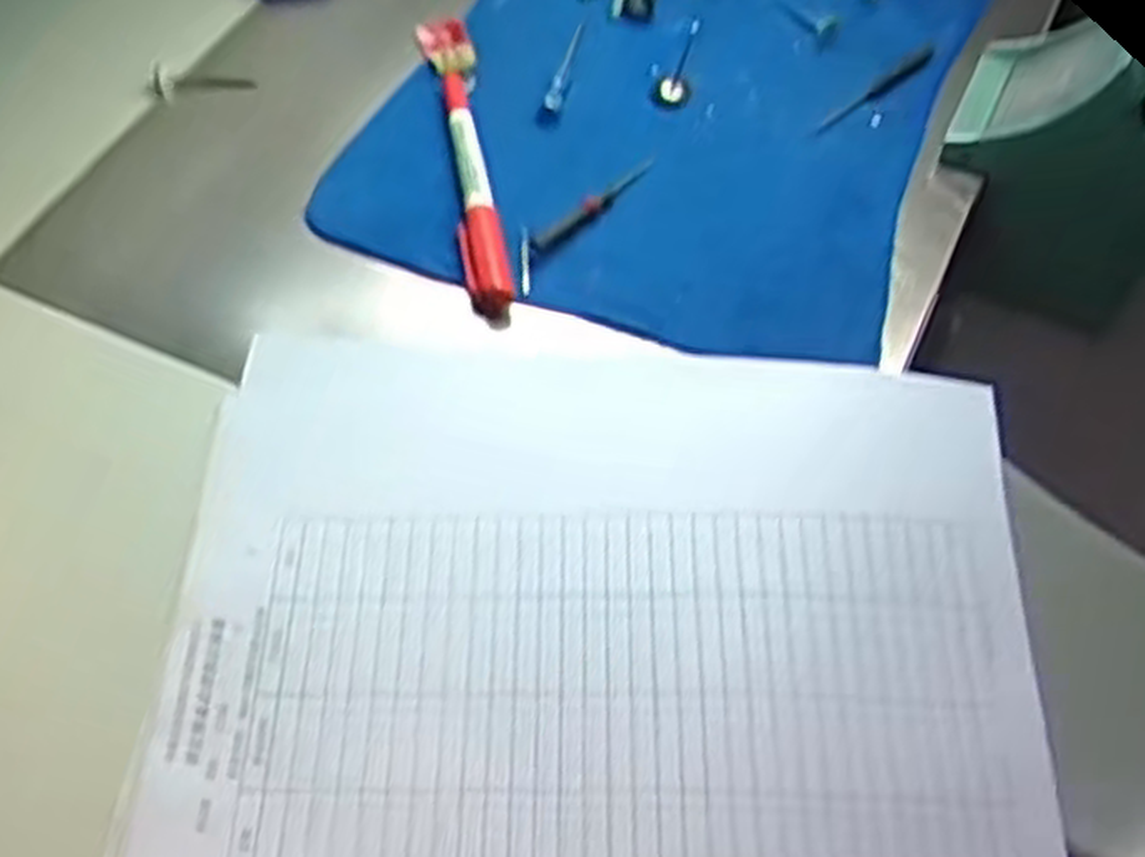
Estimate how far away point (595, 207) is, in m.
0.506
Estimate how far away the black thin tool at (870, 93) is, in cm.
55.2
